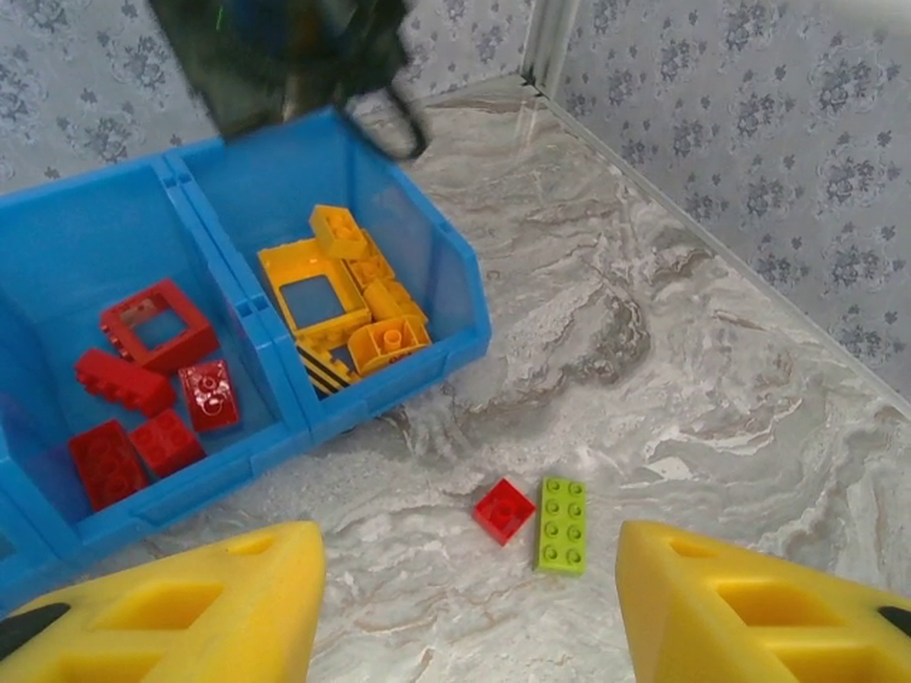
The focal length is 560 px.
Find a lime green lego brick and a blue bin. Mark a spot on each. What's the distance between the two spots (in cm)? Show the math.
Lime green lego brick: at (561, 522), depth ≈ 38.8 cm
Blue bin: at (188, 214), depth ≈ 38.7 cm
Offset in the image plane ≈ 33.8 cm
Depth offset = 38.8 - 38.7 = 0.1 cm
Distance = sqrt(offset in the image plane^2 + depth offset^2) = sqrt(33.8^2 + 0.1^2) = 33.8 cm
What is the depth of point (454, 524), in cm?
39.8
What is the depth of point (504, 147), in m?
0.66
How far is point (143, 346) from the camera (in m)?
0.41
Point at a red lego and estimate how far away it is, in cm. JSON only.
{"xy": [197, 340], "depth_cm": 42.7}
